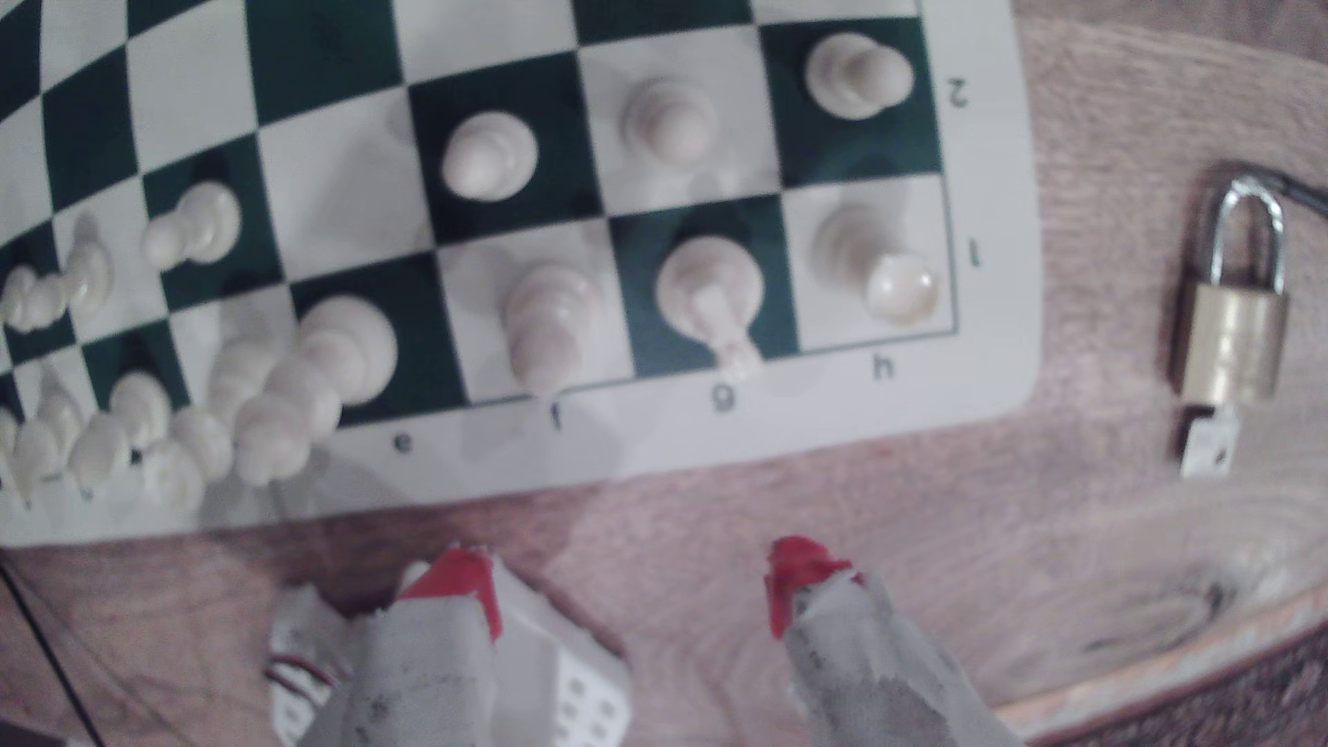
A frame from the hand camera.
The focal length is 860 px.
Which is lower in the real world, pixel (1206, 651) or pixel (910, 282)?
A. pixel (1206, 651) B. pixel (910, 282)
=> A.
